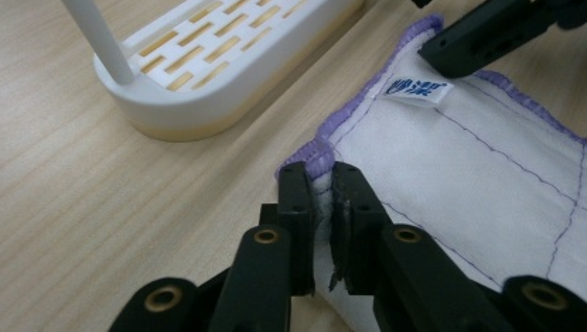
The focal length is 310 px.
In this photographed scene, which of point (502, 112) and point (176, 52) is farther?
point (176, 52)

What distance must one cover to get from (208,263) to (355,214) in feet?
0.202

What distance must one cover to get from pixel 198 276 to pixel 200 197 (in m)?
0.030

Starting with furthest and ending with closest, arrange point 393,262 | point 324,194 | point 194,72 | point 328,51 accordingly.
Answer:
1. point 328,51
2. point 194,72
3. point 324,194
4. point 393,262

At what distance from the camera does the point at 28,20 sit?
0.562 feet

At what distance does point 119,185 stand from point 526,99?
0.564ft

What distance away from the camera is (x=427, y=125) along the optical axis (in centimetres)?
11.0

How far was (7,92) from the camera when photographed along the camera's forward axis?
145 millimetres

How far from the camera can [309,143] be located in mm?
117

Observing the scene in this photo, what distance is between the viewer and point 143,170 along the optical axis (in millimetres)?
125

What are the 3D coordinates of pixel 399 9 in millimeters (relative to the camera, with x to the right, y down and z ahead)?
(63, -93, 181)

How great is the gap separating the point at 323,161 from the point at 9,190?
0.407ft

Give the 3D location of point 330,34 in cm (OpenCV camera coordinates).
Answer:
(2.0, -7.1, 16.5)

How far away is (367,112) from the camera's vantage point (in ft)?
0.400

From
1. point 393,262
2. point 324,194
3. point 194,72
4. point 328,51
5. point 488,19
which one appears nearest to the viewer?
point 393,262

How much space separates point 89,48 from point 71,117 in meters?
0.047

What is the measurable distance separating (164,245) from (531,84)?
184 millimetres

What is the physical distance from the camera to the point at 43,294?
10.2cm

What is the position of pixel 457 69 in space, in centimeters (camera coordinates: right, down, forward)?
(6.4, -3.8, 12.0)

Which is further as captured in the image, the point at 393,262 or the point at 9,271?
the point at 9,271

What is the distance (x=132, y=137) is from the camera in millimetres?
134

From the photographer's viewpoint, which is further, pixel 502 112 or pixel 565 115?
pixel 565 115

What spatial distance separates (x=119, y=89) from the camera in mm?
114
